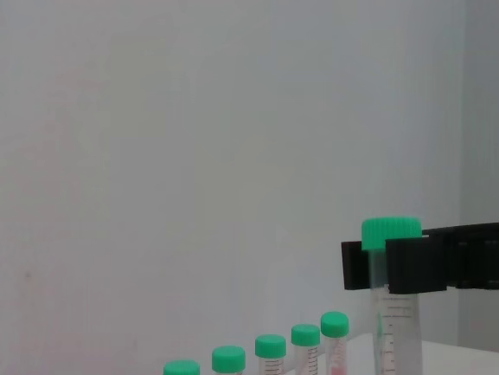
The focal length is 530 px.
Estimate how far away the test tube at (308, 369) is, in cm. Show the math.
Actual span ~ 1.6 cm
Edge pixels: (295, 369), (317, 369)
Span in the image = 317 - 295 = 22 px
Distance from the camera = focal length * actual span / span in the image = 530 * 1.6 / 22 = 38.5 cm
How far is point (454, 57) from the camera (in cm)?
101.9
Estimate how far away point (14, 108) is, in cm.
40.1
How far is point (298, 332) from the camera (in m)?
0.37
